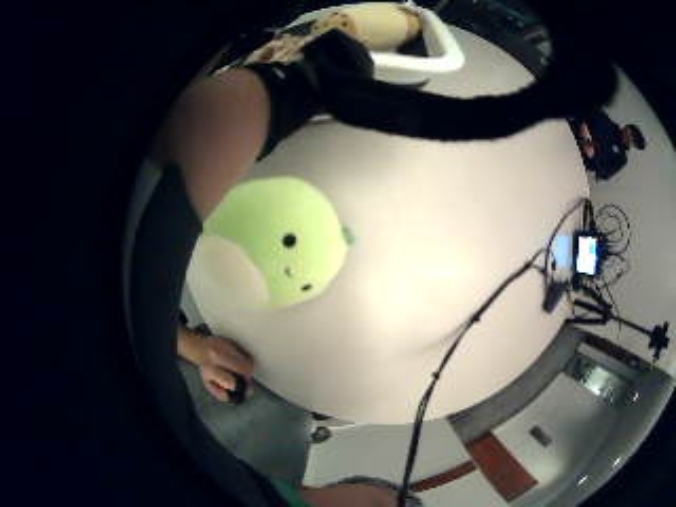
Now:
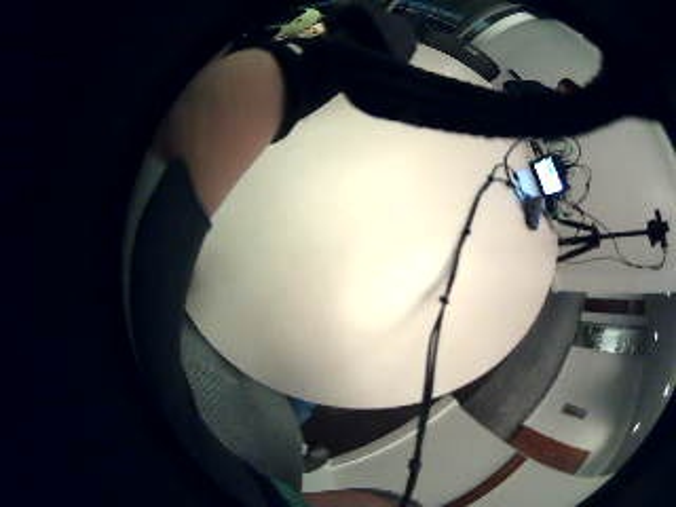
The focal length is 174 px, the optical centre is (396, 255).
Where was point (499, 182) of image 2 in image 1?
[534, 269]
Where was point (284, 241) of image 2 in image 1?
[319, 337]
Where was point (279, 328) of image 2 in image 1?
[315, 382]
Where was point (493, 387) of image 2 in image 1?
hidden
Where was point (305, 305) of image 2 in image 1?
[336, 374]
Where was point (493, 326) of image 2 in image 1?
[474, 388]
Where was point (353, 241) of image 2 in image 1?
[380, 343]
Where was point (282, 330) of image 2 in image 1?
[316, 383]
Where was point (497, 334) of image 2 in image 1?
[475, 392]
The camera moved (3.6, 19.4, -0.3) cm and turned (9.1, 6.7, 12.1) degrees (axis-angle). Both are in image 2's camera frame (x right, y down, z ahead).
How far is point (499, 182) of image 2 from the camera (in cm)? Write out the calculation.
Match in image 1: (534, 269)
Lens distortion: too large to triangulate
Depth by eye ≈ 33.5 cm
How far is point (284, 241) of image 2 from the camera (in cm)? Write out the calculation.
Match in image 1: (319, 337)
Lens distortion: too large to triangulate
Depth by eye ≈ 18.8 cm
